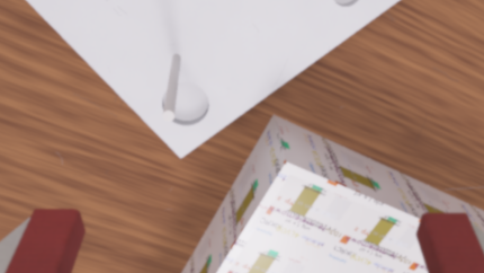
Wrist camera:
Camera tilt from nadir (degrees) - 27°
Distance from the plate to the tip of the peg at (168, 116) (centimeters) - 7 centimeters
